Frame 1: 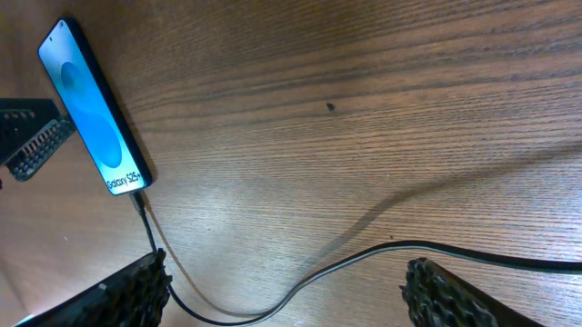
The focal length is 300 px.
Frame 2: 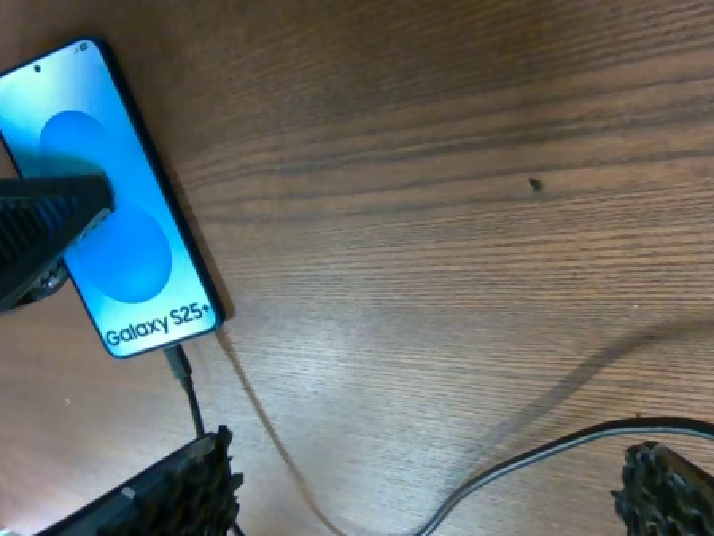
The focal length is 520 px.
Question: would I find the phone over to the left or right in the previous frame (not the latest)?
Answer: left

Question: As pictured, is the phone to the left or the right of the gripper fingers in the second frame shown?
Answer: left

